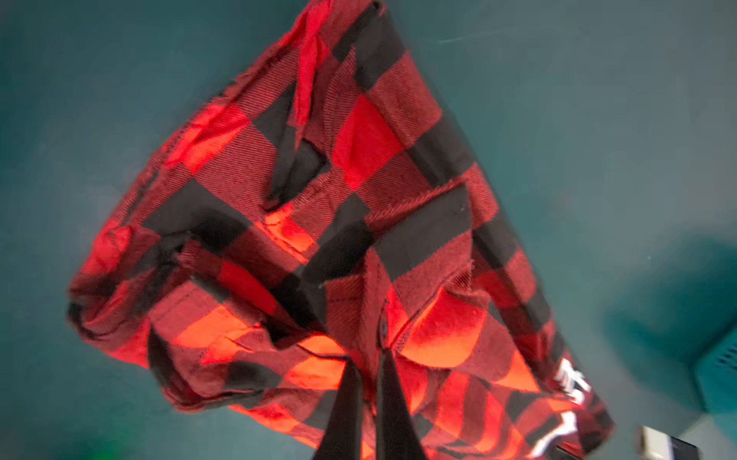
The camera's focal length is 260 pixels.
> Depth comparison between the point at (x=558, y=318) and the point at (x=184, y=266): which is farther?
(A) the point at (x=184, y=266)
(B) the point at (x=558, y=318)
B
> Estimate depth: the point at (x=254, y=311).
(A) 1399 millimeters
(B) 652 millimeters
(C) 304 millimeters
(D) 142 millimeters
D
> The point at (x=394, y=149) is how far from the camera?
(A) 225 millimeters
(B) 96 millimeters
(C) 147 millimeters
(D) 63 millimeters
C
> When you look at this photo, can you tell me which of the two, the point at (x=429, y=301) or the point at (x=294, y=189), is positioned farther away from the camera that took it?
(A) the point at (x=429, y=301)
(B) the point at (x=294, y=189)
B
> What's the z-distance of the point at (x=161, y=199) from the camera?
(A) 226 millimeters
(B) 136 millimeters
B
